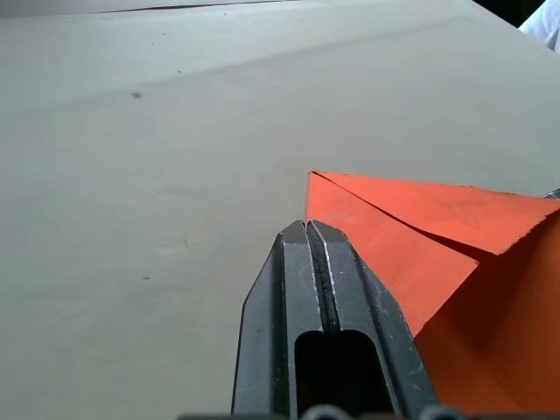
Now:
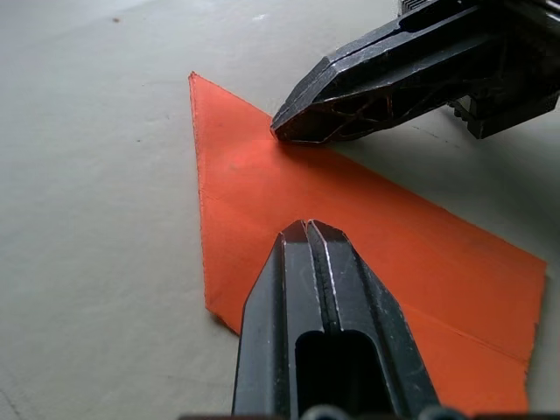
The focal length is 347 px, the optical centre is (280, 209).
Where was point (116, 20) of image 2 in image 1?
[137, 95]
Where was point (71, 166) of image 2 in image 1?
[48, 309]
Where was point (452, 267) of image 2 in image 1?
out of view
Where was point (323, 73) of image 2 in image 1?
moved
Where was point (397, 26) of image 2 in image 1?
moved
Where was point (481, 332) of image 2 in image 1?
out of view
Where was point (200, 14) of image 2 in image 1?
[232, 106]
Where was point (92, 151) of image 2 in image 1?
[80, 288]
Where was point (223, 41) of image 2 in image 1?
[255, 146]
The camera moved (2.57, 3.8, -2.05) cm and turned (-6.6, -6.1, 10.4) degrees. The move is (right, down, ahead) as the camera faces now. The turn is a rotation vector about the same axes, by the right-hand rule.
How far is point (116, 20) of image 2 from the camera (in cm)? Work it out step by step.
Same point in image 1: (137, 95)
Lens distortion: small
Without the rotation = (137, 95) rotated by (6.6, 6.1, -10.4) degrees = (152, 80)
Shift in y = 80 - 20 = 60 px
Pixels from centre = 80 - 209 = -129 px
Depth = (focal length * move down - pixels from centre * move ahead) / shift = (347 * 3.8 - (-129) * (-2.05)) / 60 = (1318.6 - 264.45) / 60 = 1054.15 / 60 = 17.6 cm
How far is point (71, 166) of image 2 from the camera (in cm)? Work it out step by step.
Same point in image 1: (48, 309)
Lens distortion: small
Without the rotation = (48, 309) rotated by (6.6, 6.1, -10.4) degrees = (120, 296)
Shift in y = 296 - 166 = 130 px
Pixels from centre = 296 - 209 = 87 px
Depth = (focal length * move down - pixels from centre * move ahead) / shift = (347 * 3.8 - 87 * (-2.05)) / 130 = (1318.6 - (-178.35)) / 130 = 1496.95 / 130 = 11.5 cm
